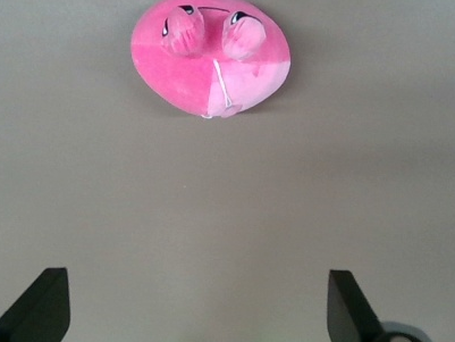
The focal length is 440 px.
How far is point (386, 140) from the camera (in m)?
0.618
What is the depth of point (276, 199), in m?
0.645
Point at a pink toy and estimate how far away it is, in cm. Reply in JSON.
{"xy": [211, 53], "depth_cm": 46.9}
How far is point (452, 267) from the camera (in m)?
0.654
